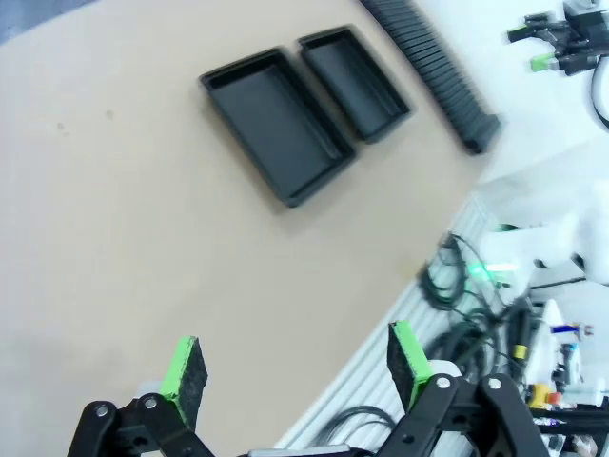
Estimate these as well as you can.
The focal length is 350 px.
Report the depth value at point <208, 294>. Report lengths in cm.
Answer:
~34 cm
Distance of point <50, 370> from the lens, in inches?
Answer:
~10 in
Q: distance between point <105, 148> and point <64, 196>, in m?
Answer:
~0.07 m
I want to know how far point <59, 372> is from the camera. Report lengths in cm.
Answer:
~25 cm
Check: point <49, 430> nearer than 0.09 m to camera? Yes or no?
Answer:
no
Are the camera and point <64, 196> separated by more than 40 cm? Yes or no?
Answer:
no
